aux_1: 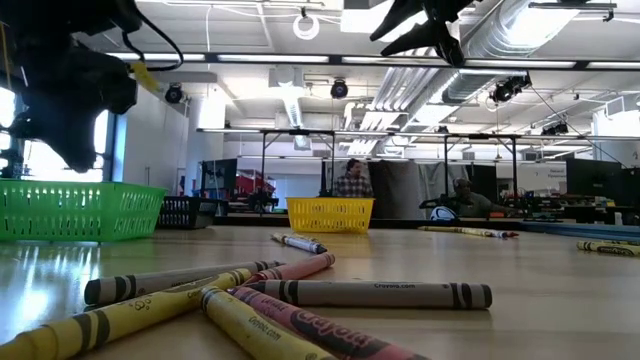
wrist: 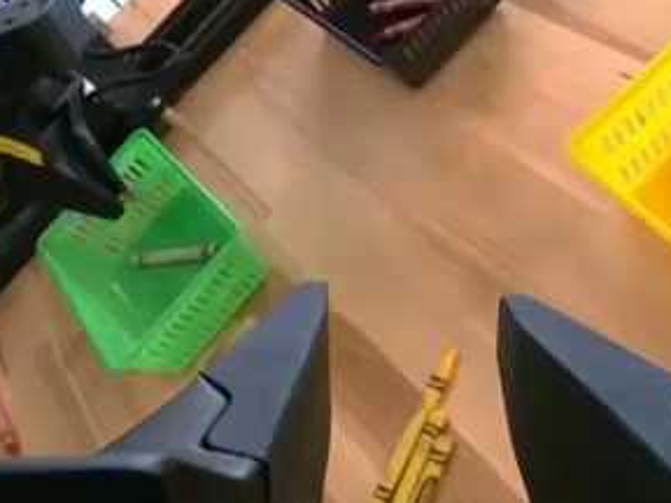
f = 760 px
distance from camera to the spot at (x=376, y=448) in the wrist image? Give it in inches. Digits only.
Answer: 16
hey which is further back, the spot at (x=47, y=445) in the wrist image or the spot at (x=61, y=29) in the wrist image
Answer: spot at (x=47, y=445) in the wrist image
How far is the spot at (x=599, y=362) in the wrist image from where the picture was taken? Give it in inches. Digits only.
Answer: 3
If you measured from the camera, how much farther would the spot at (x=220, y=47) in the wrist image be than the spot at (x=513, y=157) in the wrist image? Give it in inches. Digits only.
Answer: 7
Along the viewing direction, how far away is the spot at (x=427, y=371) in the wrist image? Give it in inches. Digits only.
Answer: 16
